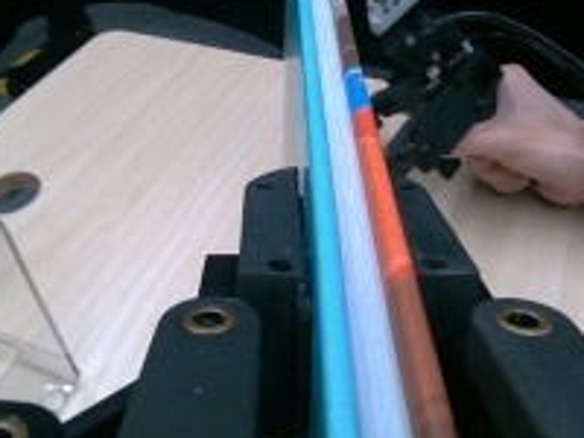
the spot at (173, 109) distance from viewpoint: 570 mm
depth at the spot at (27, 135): 553 mm
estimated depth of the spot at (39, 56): 1692 mm
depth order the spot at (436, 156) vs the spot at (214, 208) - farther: the spot at (214, 208)
